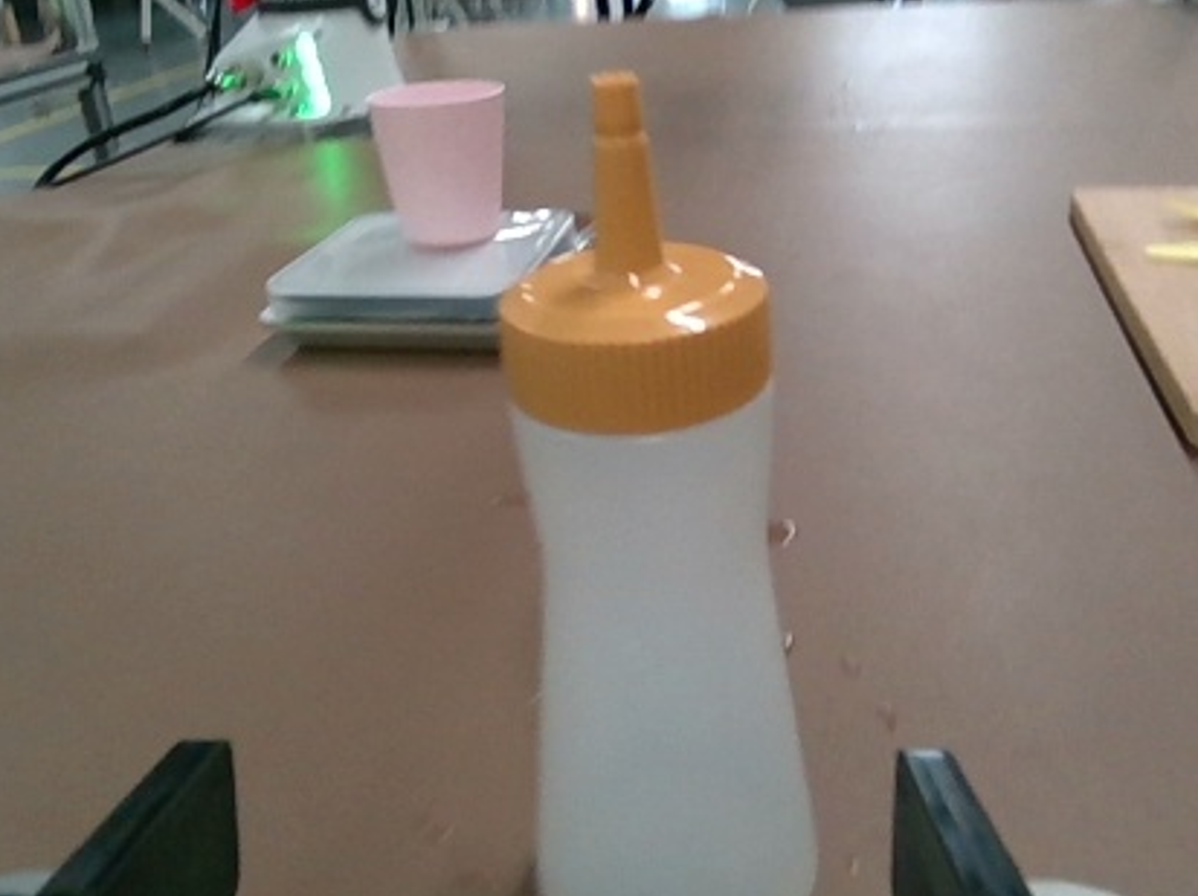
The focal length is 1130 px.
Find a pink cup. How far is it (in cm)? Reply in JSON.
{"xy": [439, 160], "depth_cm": 61.6}
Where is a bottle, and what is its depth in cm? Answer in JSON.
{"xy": [657, 619], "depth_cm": 21.1}
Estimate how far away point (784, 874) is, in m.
0.259
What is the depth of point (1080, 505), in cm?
43.1
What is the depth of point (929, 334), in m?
0.583
